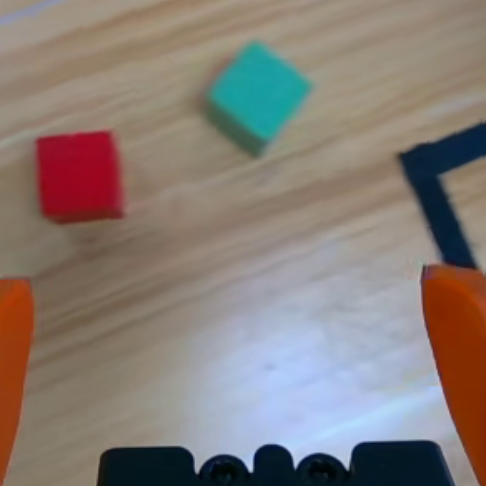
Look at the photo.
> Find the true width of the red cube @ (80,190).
Around 41 mm, I'd say.
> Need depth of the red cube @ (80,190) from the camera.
327 mm from the camera.
